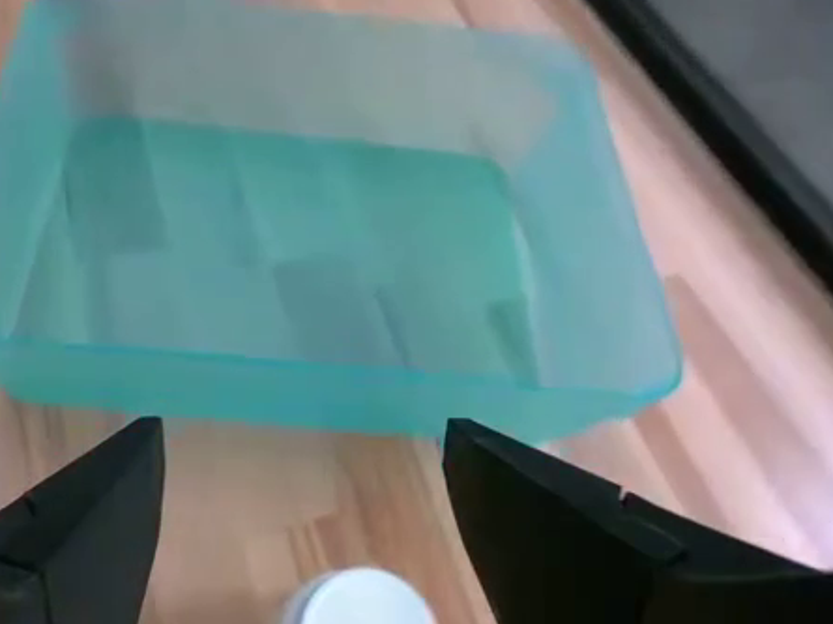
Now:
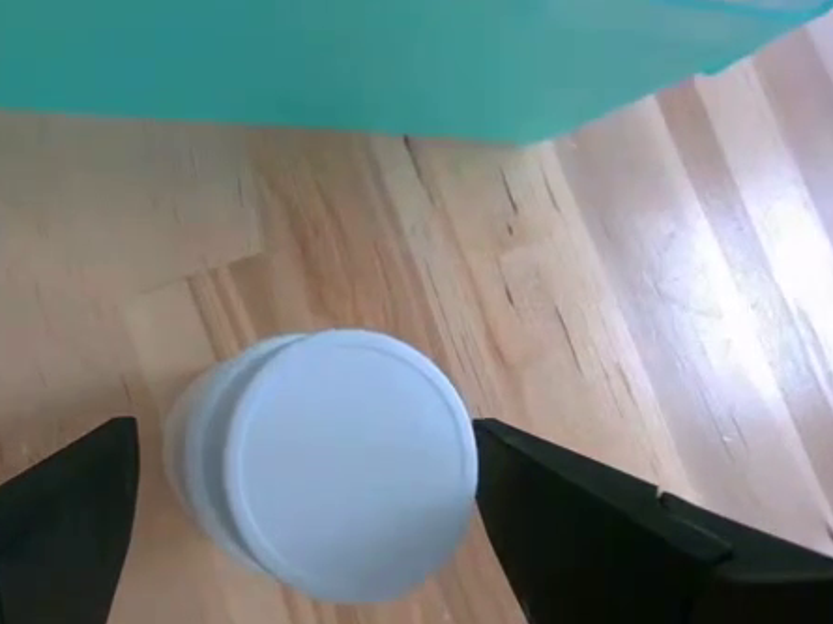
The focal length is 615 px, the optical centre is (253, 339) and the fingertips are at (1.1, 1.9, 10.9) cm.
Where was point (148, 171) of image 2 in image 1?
[268, 458]
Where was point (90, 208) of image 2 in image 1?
[231, 480]
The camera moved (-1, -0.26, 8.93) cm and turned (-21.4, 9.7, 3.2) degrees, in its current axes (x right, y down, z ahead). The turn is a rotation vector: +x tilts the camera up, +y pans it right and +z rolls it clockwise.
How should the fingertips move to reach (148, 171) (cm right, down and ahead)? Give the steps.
Same point in image 1: (268, 458)
Lens distortion: small
With the camera's turn undone = (268, 458) rotated by (21.4, -9.7, -3.2) degrees = (162, 227)
Disparity in y = 227 − 171 = 56 px
Pixels from centre = 227 − 339 = -112 px
Depth = (focal length × move down − pixels from centre × move ahead) ÷ disparity = (615 × (-0.26) − (-112) × 8.93) ÷ 56 = (-159.9 − (-1000.16)) ÷ 56 = 840.26 ÷ 56 = 15.0 cm
Right of the camera = (x − centre x) × depth ÷ focal length = (148 − 253) × 15.0 ÷ 615 = -2.6 cm
Down from the camera = (y − centre y) × depth ÷ focal length = (171 − 339) × 15.0 ÷ 615 = -4.1 cm
From the fingertips = (right, down, depth) − fingertips = (-2.6, -4.1, 15.0) − (1.1, 1.9, 10.9) = (-3.7, -6.0, 4.1) cm
Would closing now pinch that exact spot? no
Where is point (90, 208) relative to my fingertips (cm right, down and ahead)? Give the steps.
Same point in image 1: (231, 480)
Lens distortion: small
With the camera's turn undone = (231, 480) rotated by (21.4, -9.7, -3.2) degrees = (127, 251)
Disparity in y = 251 − 208 = 43 px
Pixels from centre = 251 − 339 = -88 px
Depth = (focal length × move down − pixels from centre × move ahead) ÷ disparity = (615 × (-0.26) − (-88) × 8.93) ÷ 43 = (-159.9 − (-785.84)) ÷ 43 = 625.94 ÷ 43 = 14.6 cm
Right of the camera = (x − centre x) × depth ÷ focal length = (90 − 253) × 14.6 ÷ 615 = -3.9 cm
Down from the camera = (y − centre y) × depth ÷ focal length = (208 − 339) × 14.6 ÷ 615 = -3.1 cm
From the fingertips = (right, down, depth) − fingertips = (-3.9, -3.1, 14.6) − (1.1, 1.9, 10.9) = (-5.0, -5.0, 3.7) cm
Would closing now pinch that exact spot? no
